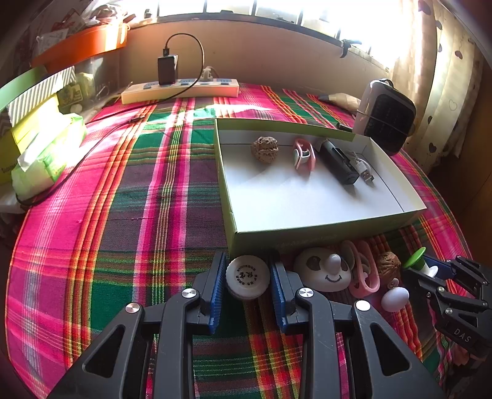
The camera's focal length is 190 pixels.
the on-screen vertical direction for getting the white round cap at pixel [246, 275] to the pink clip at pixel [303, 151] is up
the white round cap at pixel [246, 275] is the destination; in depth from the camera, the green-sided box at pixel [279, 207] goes closer
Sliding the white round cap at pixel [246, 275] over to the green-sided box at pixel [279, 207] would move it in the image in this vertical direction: up.
